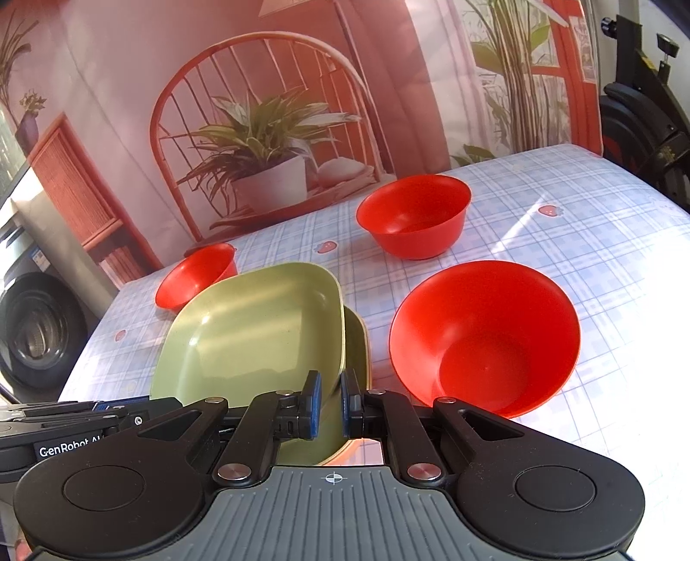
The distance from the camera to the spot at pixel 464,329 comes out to 223 mm.
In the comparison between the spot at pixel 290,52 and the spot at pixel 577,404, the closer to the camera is the spot at pixel 577,404.
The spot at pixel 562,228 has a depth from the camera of 266 mm.
